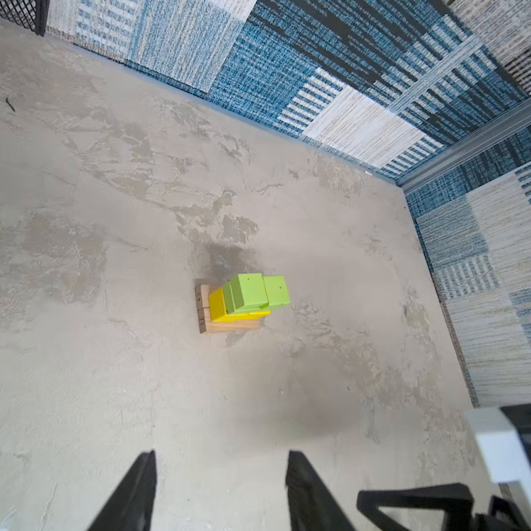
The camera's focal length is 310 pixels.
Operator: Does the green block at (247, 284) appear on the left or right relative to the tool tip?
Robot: right
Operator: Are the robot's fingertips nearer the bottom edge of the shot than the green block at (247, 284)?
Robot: yes
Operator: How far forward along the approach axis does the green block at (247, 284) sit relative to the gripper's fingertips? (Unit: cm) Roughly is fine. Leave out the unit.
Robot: 20
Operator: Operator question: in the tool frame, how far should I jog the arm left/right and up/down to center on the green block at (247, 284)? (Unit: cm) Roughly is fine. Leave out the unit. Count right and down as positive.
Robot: 3, 6
